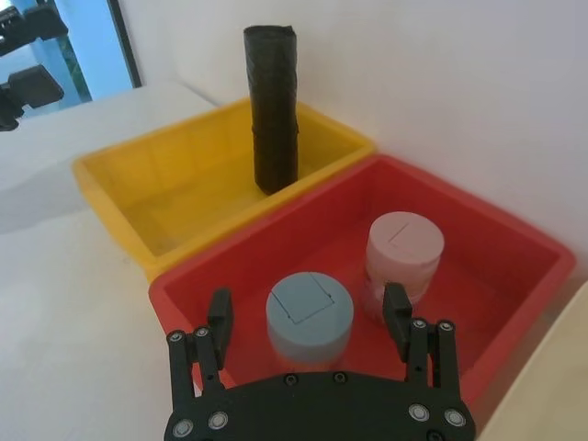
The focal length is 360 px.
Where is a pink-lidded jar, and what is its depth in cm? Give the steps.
Position in the image: (404, 249)
Endpoints: (366, 262), (438, 262)
Size in pixels = 438 − 366 = 72 px
Actual size ≈ 4.7 cm
Depth = focal length × actual size / size in pixels = 360 × 4.7 / 72 = 23.5 cm
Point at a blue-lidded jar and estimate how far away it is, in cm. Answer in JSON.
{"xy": [310, 315], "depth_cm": 19.8}
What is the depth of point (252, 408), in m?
0.10
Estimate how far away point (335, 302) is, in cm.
20.2
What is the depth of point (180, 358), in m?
0.14
